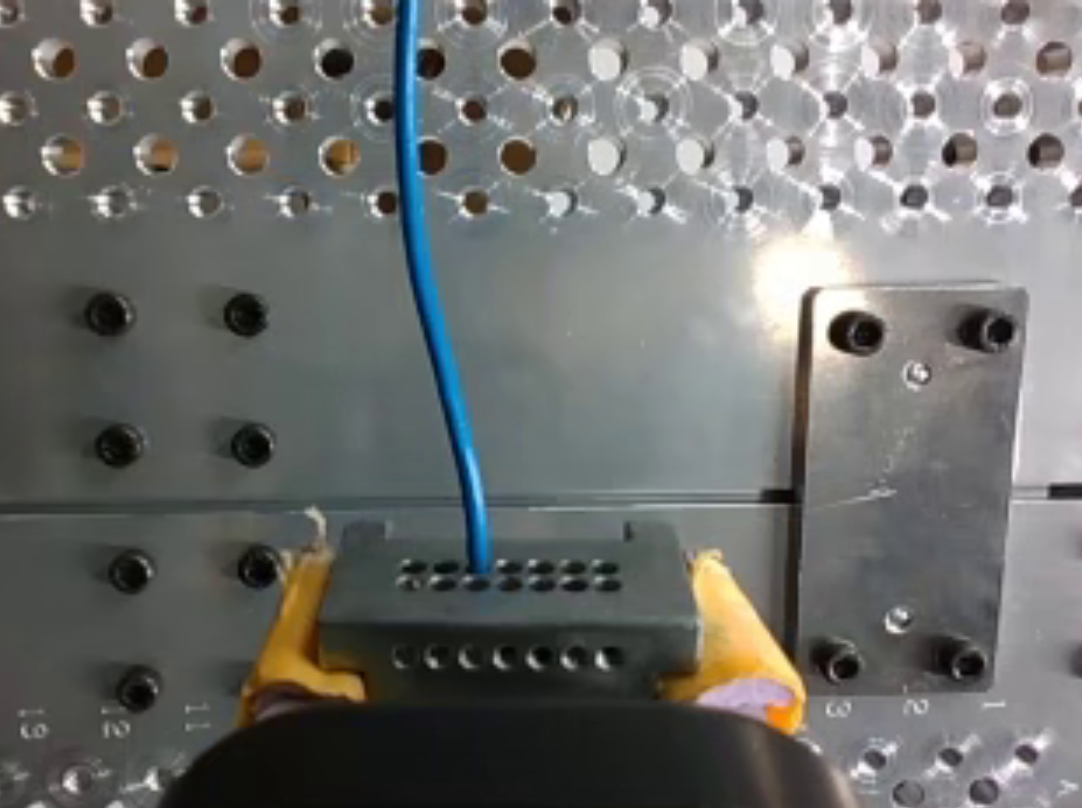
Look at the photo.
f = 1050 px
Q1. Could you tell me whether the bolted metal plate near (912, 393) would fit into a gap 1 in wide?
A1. no

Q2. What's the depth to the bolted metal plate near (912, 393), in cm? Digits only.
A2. 24.7

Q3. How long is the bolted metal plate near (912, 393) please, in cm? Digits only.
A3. 9.9

